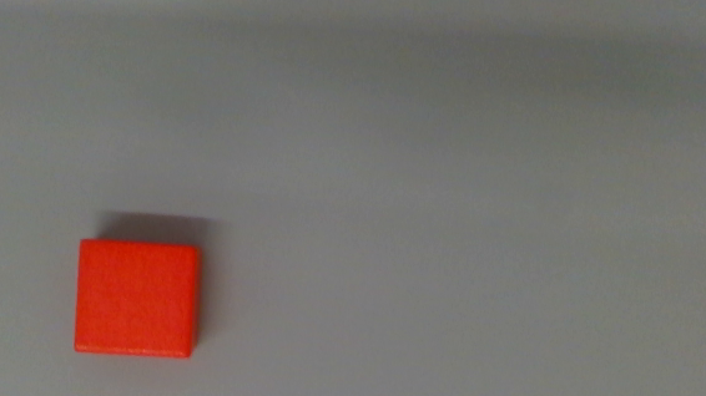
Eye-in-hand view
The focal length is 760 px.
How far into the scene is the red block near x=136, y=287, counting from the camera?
It's about 293 millimeters away.
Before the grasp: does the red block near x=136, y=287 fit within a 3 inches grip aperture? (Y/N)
Y
